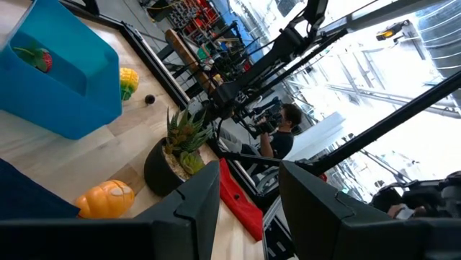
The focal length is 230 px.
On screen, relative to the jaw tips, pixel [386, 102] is higher.
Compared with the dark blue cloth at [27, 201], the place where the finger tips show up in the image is higher.
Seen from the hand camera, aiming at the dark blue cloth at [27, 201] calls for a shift down.
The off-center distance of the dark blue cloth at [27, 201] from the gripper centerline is 19.1 cm left.
